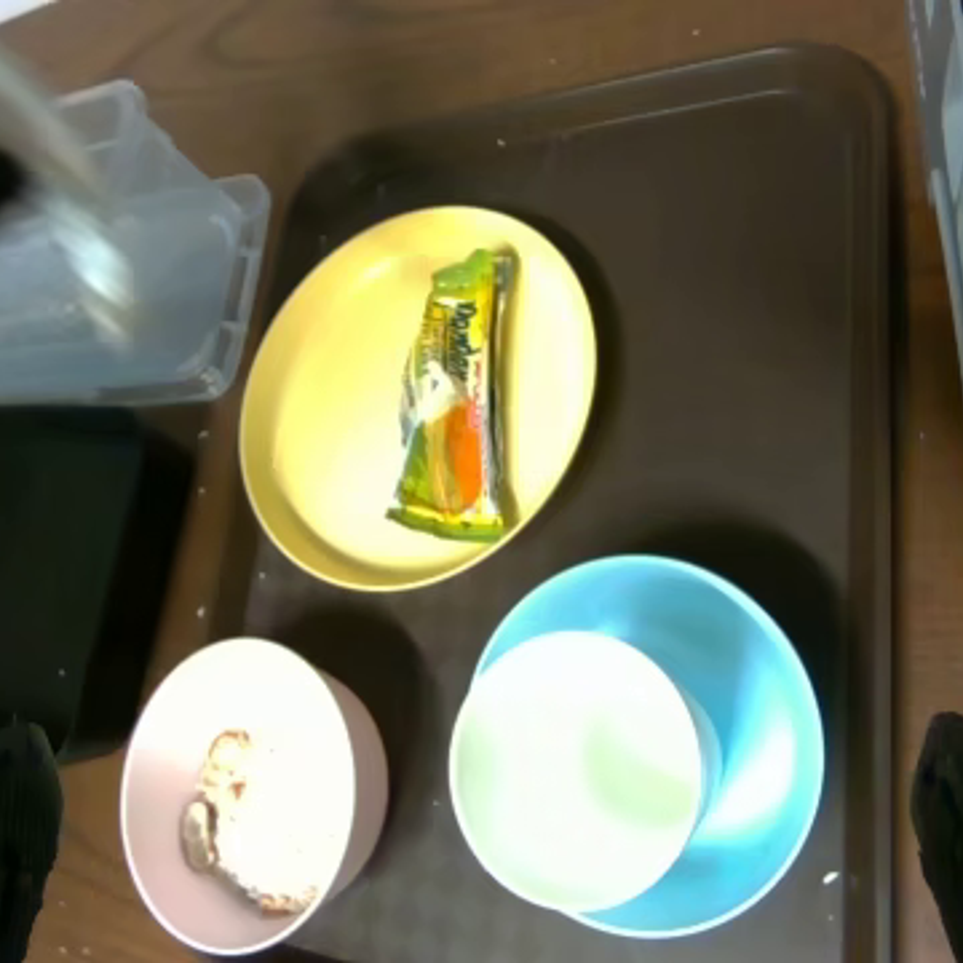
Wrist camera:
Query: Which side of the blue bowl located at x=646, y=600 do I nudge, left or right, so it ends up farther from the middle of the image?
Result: Left.
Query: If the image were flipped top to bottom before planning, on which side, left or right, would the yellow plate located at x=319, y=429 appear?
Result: Left.
